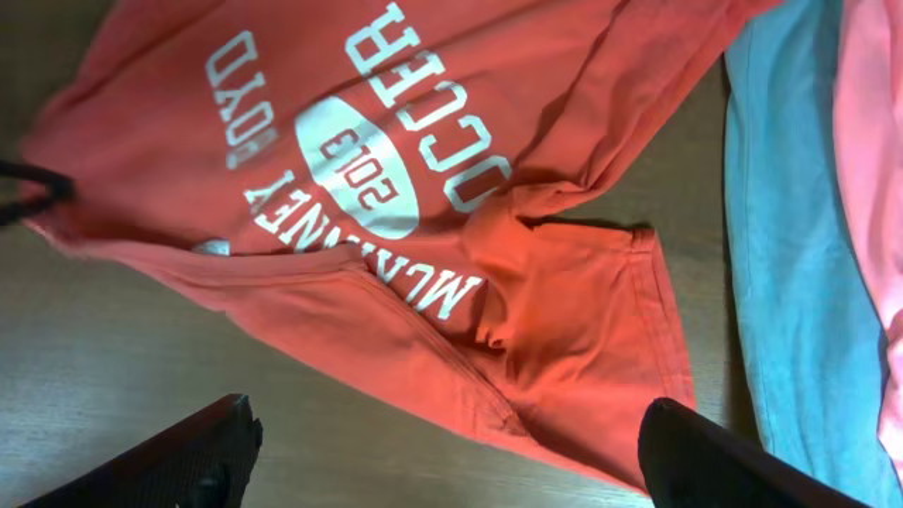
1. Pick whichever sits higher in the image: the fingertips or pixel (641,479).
the fingertips
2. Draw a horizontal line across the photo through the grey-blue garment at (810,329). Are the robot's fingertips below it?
yes
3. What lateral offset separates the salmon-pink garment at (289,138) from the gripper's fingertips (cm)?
left by 12.4 cm
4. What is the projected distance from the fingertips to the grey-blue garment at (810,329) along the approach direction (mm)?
191 mm
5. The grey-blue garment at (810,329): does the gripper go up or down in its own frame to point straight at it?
down
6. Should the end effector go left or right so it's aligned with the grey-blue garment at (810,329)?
right
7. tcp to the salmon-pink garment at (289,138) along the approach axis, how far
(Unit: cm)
28.5 cm
